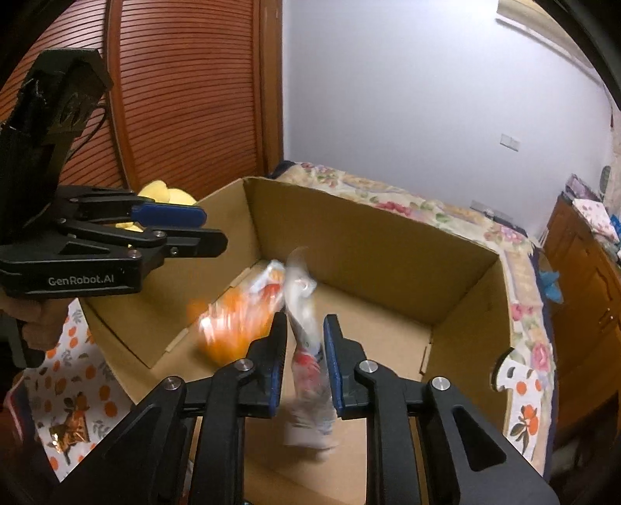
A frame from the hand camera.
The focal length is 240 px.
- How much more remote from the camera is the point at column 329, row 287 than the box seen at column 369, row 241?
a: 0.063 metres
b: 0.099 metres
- a
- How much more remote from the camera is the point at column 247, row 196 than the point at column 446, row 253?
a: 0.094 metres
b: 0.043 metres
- a
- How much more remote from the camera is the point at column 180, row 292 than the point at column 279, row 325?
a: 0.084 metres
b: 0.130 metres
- b
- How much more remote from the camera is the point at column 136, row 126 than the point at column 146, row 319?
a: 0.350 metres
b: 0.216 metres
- a
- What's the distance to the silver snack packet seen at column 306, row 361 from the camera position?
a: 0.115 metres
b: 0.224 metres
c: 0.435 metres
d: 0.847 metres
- a
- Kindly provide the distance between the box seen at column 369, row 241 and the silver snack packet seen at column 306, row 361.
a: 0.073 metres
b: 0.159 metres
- b
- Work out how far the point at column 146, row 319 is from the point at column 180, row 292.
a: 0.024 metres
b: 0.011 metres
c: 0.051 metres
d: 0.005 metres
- c
